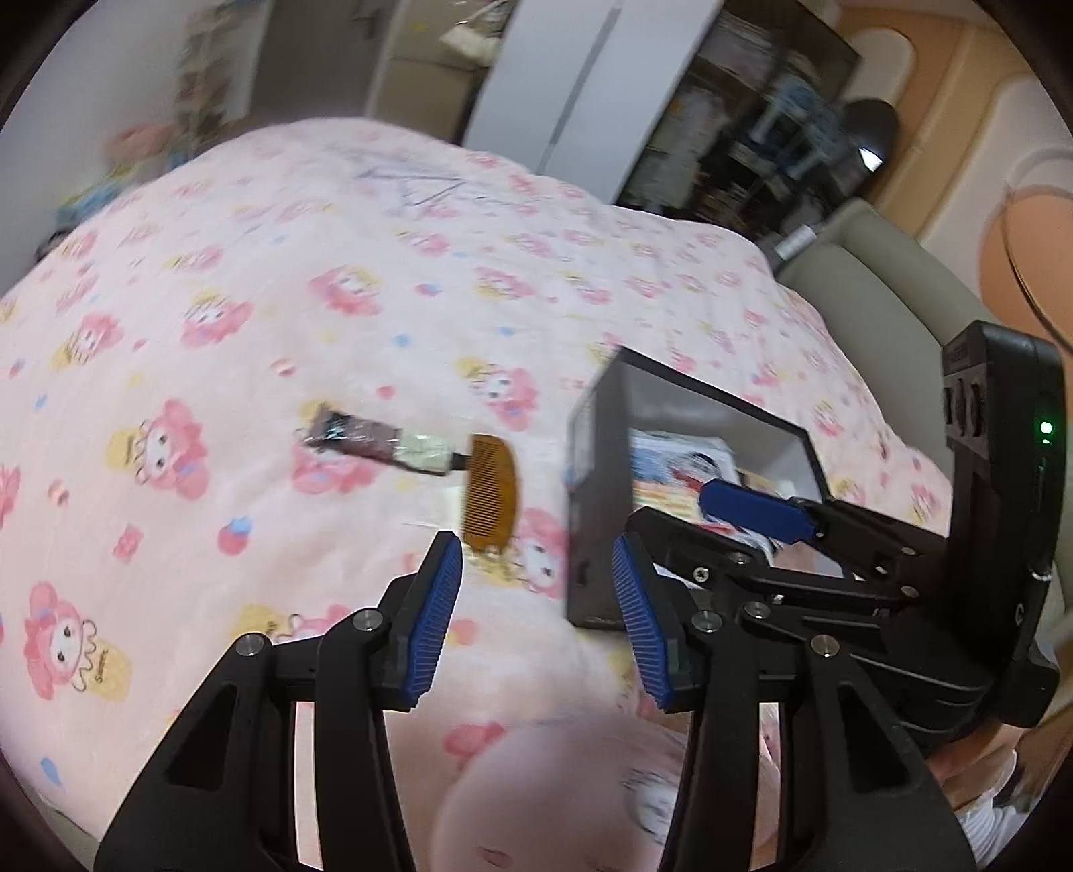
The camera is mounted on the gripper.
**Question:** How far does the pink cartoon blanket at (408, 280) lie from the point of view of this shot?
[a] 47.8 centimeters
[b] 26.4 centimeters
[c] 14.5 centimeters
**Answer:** a

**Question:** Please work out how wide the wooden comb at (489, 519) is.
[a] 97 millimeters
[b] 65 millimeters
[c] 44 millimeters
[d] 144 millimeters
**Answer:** c

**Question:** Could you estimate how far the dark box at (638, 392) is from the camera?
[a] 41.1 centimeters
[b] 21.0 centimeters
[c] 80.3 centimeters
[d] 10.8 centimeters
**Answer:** a

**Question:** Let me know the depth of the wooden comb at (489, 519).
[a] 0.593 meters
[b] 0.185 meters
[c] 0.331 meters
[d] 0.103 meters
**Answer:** c

